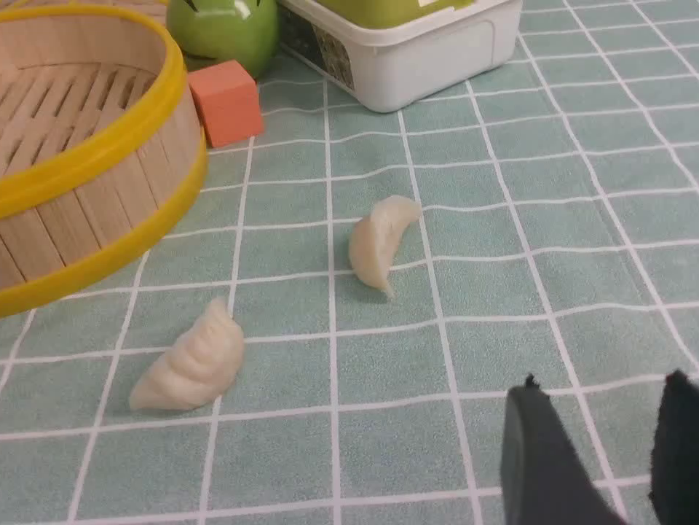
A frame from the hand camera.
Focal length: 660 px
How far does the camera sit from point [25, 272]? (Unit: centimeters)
31.5
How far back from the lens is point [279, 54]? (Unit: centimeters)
51.4
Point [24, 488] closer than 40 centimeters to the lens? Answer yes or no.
yes
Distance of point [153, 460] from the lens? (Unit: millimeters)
257
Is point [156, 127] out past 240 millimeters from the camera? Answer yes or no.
yes
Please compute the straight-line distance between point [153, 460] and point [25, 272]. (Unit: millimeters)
121
